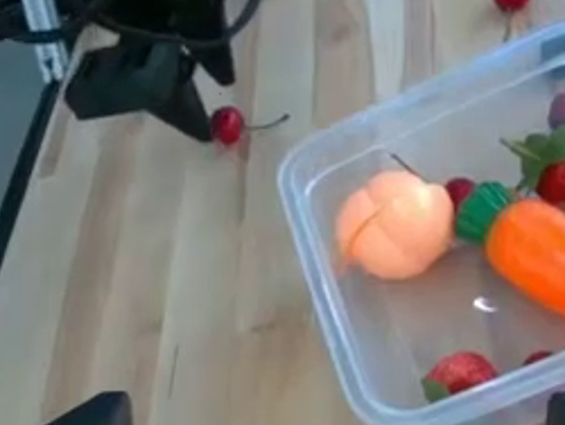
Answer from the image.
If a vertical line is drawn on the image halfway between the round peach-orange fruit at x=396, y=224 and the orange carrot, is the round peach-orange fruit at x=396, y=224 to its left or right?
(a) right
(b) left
(b)
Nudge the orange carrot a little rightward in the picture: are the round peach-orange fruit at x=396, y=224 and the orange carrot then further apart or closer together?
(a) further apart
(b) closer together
(a)
